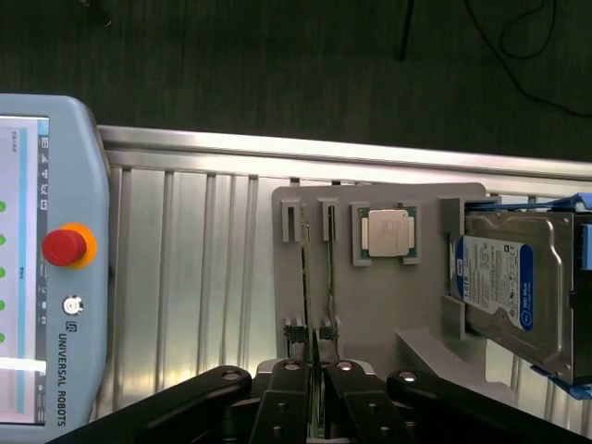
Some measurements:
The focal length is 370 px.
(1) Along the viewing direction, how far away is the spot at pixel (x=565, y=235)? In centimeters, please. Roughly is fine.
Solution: 21
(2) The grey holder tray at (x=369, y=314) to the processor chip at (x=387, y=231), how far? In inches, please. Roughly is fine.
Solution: 3
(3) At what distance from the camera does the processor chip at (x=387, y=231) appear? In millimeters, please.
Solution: 333
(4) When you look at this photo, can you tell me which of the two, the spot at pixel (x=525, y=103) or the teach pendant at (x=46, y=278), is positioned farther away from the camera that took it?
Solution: spot at pixel (x=525, y=103)
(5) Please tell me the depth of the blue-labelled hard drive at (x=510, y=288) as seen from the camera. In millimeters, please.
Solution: 256
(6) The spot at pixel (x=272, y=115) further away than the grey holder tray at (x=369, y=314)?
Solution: yep
